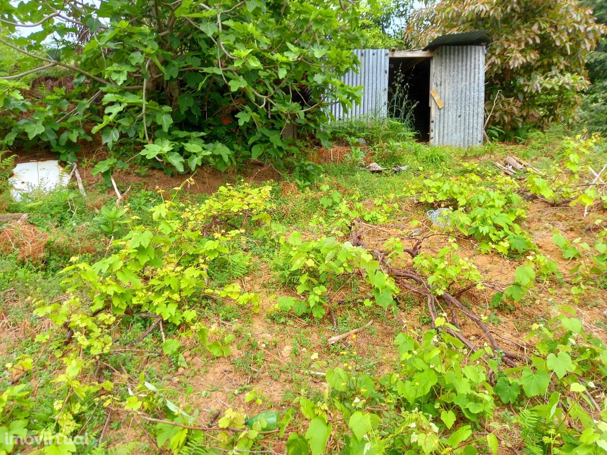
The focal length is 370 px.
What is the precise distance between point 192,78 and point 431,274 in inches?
138

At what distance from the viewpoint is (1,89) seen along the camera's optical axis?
11.5 feet

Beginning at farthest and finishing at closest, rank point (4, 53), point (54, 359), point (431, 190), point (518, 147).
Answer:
point (518, 147) > point (4, 53) > point (431, 190) > point (54, 359)

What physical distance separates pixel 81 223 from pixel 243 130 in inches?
96.0

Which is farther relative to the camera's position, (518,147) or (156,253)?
(518,147)

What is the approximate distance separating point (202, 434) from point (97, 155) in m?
4.31

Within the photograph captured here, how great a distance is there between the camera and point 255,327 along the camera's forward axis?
257cm

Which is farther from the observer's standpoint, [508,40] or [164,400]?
[508,40]

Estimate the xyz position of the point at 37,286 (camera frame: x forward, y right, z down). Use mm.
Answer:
(2775, -1990, 438)

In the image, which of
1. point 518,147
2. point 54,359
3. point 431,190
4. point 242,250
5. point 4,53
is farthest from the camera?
point 518,147

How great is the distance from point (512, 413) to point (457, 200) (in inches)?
99.3

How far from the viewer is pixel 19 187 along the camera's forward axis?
13.5 ft

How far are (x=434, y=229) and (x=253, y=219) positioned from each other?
5.64 feet

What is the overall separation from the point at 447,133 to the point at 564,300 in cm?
507

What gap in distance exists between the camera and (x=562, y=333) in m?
2.37

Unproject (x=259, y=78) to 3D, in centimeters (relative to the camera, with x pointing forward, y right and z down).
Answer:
(426, -51, -171)

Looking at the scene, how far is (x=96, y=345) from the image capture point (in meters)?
2.08

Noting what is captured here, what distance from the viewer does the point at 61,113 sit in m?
4.75

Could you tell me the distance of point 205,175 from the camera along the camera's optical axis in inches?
193

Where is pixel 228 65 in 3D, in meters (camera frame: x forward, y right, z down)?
(4.29, -0.86, -1.88)

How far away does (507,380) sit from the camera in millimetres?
1972

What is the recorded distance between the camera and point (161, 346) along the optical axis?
236cm

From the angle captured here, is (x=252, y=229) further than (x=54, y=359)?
Yes
